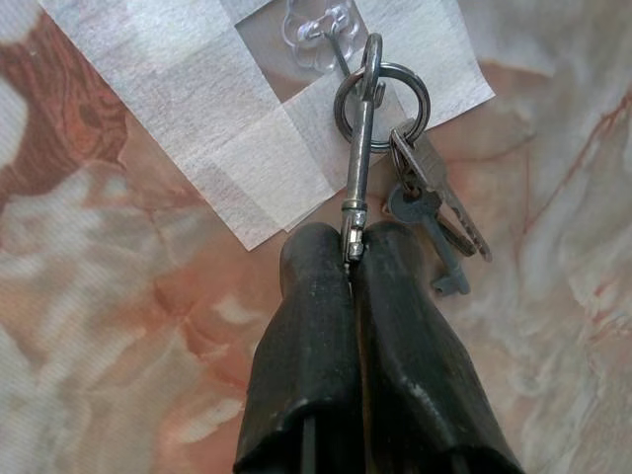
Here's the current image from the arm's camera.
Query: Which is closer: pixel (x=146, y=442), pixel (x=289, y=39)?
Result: pixel (x=289, y=39)
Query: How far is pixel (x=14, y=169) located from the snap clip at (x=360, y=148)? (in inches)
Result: 4
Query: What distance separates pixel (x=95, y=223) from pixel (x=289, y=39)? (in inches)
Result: 3
